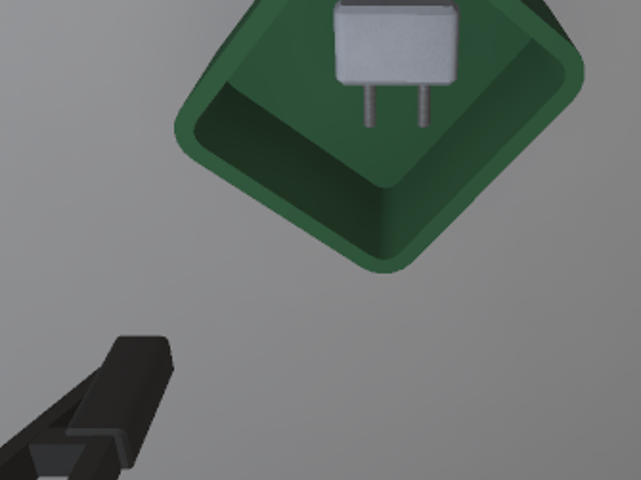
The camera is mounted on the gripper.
Operator: What's the depth of the tray near x=320, y=121 in this frame? Measure in centimetres.
Robot: 26.6 cm
Operator: What's the depth of the surface at x=117, y=305 in this frame? Measure in centimetres.
Robot: 32.5 cm
Operator: What's the depth of the plug near x=397, y=46 in this frame? Measure in centimetres.
Robot: 23.2 cm
Operator: What's the depth of the surface at x=442, y=88 in this frame? Measure in centimetres.
Robot: 25.4 cm
